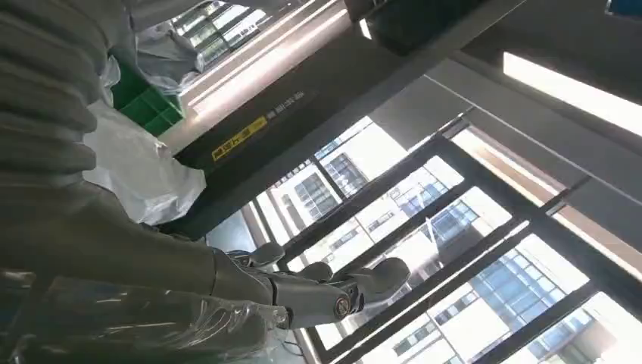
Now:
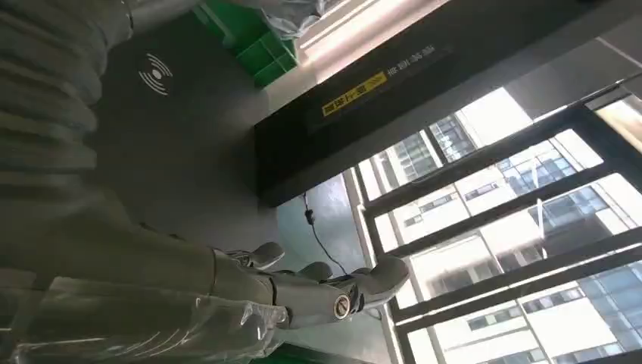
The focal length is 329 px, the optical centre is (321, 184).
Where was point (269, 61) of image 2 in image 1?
[154, 114]
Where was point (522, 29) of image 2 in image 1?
[366, 73]
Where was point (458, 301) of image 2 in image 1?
[379, 326]
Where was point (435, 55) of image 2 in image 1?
[305, 99]
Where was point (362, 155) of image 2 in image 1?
[256, 188]
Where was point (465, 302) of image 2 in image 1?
[386, 325]
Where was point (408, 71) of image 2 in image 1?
[284, 114]
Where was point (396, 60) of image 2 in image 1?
[272, 105]
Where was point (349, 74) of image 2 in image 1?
[234, 121]
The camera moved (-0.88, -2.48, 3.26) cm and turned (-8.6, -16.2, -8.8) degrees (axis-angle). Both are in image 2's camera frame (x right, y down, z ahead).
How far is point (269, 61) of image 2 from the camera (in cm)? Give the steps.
Match in image 1: (154, 114)
Lens distortion: small
Without the rotation = (154, 114) rotated by (8.6, 16.2, 8.8) degrees = (269, 52)
Disparity in y = 52 - 61 = -9 px, too small to triangulate
Depth by eye ~ 59.9 cm
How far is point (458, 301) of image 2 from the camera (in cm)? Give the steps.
Match in image 1: (379, 326)
Lens distortion: small
Without the rotation = (379, 326) rotated by (8.6, 16.2, 8.8) degrees = (456, 294)
Disparity in y = 294 - 301 = -7 px, too small to triangulate
Depth by eye ~ 250.0 cm
